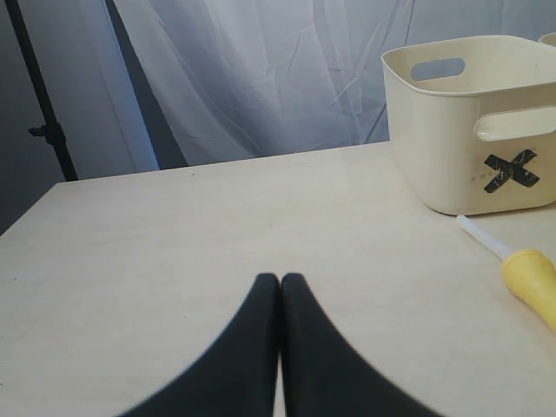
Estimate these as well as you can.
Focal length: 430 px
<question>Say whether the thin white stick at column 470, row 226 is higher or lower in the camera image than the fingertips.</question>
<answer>Higher</answer>
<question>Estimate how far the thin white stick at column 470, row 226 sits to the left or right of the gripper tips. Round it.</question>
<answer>20 cm to the right</answer>
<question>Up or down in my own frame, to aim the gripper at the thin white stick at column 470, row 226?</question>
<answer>Down</answer>
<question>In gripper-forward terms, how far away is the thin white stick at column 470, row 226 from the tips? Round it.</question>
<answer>Approx. 31 cm</answer>
